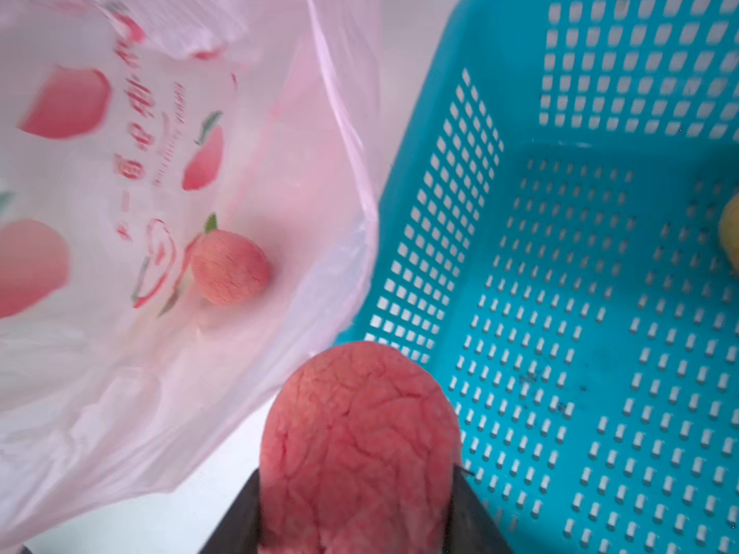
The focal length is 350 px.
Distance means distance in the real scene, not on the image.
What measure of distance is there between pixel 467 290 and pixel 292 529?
226 mm

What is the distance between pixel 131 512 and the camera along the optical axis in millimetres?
363

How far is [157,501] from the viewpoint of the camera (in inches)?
13.84

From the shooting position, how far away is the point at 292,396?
81 millimetres

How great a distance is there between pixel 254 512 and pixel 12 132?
0.610 feet

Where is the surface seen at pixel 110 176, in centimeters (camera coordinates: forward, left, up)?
(19.5, 14.7, 5.3)

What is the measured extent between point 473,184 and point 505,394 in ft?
0.45

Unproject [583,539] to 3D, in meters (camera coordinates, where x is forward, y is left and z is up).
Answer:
(0.209, -0.126, -0.145)

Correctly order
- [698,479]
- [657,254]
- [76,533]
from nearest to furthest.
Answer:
[698,479] → [657,254] → [76,533]

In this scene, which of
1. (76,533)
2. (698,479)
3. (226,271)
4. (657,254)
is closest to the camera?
(698,479)

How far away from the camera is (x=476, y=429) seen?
0.25 metres

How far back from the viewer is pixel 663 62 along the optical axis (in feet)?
0.67

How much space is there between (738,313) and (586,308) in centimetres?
7.2

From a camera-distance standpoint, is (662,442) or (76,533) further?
(76,533)

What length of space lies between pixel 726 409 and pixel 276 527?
25.0cm

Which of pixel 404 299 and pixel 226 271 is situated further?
pixel 226 271

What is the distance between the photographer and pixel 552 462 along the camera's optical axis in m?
0.23

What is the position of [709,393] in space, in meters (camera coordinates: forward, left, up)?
(0.203, -0.189, -0.061)

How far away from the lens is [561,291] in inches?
9.71

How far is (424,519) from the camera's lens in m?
0.07

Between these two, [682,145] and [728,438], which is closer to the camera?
[728,438]

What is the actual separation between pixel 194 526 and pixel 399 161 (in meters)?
0.36

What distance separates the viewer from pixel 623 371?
0.22m
